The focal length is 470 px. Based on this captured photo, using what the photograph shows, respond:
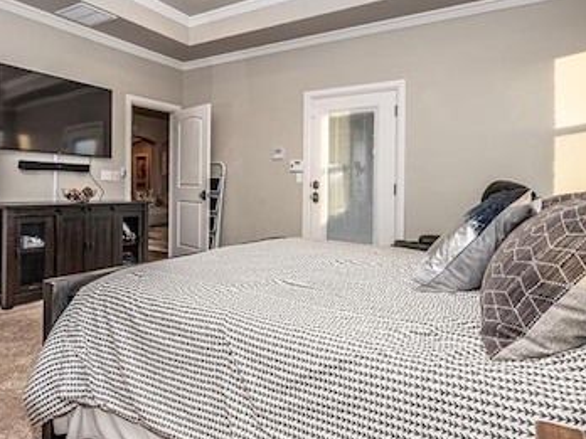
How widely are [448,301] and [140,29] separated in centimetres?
398

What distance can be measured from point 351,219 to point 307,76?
1586mm

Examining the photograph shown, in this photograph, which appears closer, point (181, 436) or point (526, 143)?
point (181, 436)

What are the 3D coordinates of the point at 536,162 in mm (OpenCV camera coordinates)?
(1922, -488, 4149)

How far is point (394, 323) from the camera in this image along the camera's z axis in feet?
4.54

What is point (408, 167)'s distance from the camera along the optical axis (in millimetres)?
4594

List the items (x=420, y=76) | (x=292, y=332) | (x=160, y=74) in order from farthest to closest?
(x=160, y=74), (x=420, y=76), (x=292, y=332)

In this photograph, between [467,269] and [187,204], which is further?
[187,204]

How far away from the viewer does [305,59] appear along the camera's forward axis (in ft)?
16.4

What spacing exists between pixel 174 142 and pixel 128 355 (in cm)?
447

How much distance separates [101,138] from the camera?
178 inches

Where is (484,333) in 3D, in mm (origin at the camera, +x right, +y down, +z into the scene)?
(454, 275, 1270)

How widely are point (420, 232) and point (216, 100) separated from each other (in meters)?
2.80

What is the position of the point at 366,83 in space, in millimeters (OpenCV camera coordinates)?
(688, -1363, 4705)

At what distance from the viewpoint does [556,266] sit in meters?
1.20

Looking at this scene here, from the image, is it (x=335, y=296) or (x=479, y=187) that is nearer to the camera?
(x=335, y=296)

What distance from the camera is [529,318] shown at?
1.18 m

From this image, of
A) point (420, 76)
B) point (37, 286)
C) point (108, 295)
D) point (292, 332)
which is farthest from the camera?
point (420, 76)

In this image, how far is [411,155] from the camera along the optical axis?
15.0ft

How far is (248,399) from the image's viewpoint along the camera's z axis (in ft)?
4.28

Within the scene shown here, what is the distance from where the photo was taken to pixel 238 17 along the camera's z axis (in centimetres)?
464

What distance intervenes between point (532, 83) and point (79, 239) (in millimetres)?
4081

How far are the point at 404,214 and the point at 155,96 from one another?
10.1ft
